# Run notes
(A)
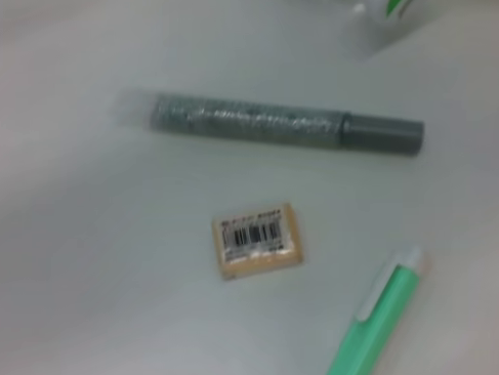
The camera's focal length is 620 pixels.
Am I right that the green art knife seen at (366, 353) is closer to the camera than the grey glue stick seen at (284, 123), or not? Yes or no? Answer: Yes
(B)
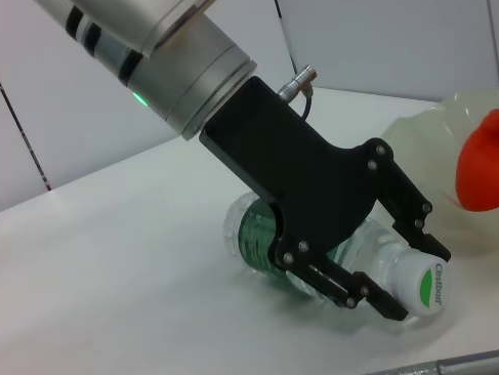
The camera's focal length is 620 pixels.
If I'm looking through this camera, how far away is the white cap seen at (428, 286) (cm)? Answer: The picture puts the white cap seen at (428, 286) at a depth of 33.1 centimeters.
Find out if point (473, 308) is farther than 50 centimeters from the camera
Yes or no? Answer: No
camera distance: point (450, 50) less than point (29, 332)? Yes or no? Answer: No
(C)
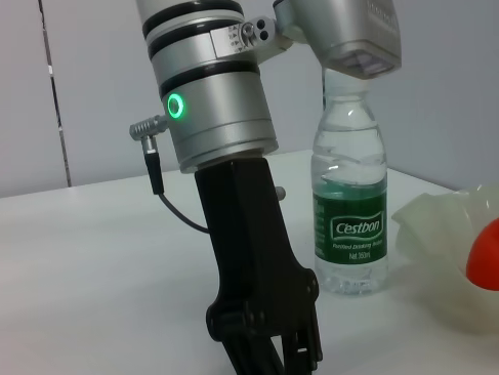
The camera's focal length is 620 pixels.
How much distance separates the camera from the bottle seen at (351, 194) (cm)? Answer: The bottle seen at (351, 194) has a depth from the camera of 45.9 centimeters.
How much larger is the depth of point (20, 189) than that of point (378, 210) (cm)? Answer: From the camera, point (20, 189) is more distant than point (378, 210) by 39.6 centimeters.
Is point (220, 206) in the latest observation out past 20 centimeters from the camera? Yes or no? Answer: Yes
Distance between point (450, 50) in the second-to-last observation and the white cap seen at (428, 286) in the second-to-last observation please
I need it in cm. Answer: The distance separating point (450, 50) in the second-to-last observation and the white cap seen at (428, 286) in the second-to-last observation is roughly 39.3 centimeters.
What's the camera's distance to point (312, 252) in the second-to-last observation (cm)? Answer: The distance from the camera to point (312, 252) in the second-to-last observation comes out to 31.4 centimeters.
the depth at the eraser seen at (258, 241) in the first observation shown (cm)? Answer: The camera depth at the eraser seen at (258, 241) in the first observation shown is 23.4 centimeters.
